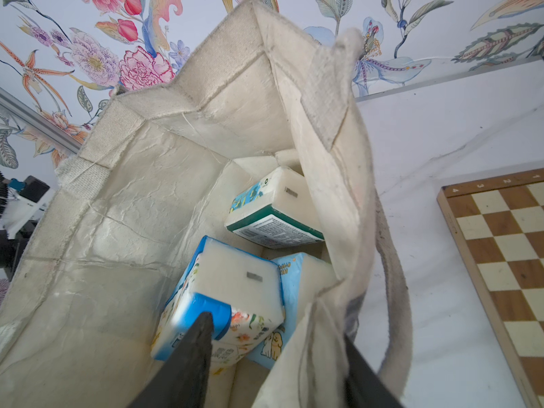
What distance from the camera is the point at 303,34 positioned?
0.365 ft

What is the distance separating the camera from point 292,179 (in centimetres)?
24.4

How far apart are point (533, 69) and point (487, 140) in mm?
147

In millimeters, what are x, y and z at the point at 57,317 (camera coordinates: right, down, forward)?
(-202, 99, 210)

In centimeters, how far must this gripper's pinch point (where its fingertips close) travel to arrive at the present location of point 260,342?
14.1

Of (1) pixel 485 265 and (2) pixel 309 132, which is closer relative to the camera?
(2) pixel 309 132

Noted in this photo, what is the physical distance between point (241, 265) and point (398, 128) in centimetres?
35.3

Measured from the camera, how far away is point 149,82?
0.53 metres

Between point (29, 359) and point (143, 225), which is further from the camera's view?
point (143, 225)

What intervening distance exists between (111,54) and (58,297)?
0.49 m

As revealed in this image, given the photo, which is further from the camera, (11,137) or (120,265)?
(11,137)

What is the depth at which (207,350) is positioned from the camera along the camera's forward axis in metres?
0.09

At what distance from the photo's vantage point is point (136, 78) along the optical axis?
1.708 feet

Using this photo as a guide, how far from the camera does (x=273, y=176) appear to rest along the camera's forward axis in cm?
25.1

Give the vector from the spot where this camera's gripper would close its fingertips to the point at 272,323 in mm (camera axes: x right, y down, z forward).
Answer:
(3, 49, 105)

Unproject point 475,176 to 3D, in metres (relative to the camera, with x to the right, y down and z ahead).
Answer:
(0.280, -0.036, 0.325)

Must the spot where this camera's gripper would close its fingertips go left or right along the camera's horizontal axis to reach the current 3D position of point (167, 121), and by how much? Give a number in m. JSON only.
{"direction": "left", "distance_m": 0.094}

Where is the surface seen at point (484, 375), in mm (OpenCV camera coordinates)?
(212, 160, 244)

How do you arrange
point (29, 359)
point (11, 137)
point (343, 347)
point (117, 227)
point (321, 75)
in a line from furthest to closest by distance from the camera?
1. point (11, 137)
2. point (117, 227)
3. point (29, 359)
4. point (321, 75)
5. point (343, 347)

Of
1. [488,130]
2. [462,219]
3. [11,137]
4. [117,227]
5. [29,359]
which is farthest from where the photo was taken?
[11,137]

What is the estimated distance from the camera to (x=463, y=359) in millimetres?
254

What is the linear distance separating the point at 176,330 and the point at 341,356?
0.18 metres

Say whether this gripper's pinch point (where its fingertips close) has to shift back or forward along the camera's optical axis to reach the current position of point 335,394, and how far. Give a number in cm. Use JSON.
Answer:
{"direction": "back", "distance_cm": 3.1}

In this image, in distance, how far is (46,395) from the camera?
0.612 ft

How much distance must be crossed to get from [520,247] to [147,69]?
0.68 metres

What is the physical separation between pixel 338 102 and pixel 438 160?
337 mm

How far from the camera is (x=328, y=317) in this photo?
7.4 cm
